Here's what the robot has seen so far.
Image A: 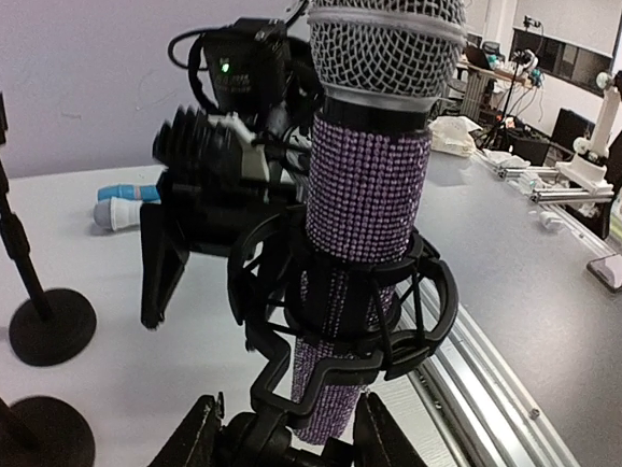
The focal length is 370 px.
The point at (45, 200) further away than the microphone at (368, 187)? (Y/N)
Y

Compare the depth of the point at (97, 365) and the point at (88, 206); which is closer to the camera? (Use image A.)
the point at (97, 365)

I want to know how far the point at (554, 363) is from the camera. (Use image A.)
369 millimeters

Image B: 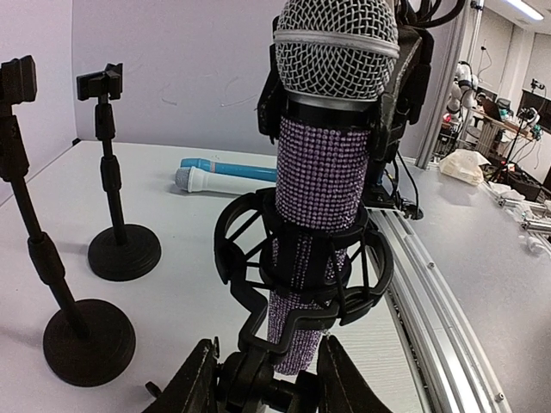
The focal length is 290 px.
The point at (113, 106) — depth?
713 millimeters

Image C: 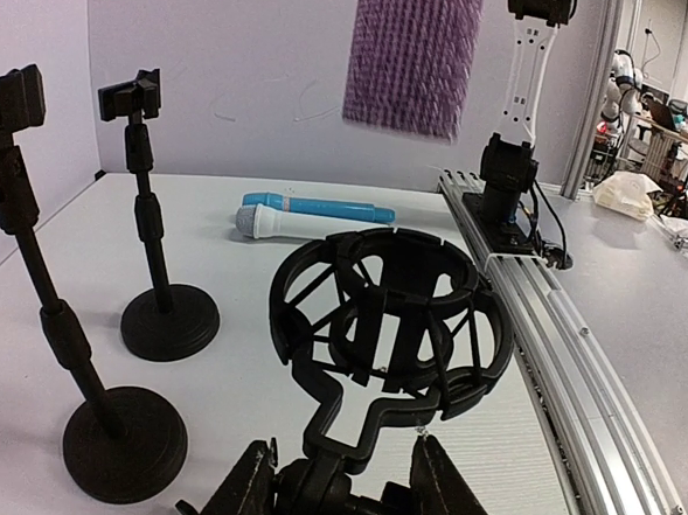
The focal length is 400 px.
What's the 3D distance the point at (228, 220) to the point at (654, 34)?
4842 millimeters

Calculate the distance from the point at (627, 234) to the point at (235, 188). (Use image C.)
794 millimeters

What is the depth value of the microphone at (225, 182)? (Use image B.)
547 millimeters

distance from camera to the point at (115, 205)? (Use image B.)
338 millimeters

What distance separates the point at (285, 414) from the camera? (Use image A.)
83 millimeters

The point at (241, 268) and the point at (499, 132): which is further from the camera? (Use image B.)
the point at (499, 132)

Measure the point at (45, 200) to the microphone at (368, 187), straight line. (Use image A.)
652 millimeters

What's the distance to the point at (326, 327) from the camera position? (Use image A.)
130 millimeters

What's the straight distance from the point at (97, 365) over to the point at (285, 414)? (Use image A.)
323 millimeters

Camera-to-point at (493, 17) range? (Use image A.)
4971 millimeters

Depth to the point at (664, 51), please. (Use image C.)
3010 millimeters

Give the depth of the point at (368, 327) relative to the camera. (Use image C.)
126 millimeters

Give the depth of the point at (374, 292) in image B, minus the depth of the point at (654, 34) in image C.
-2784 millimeters

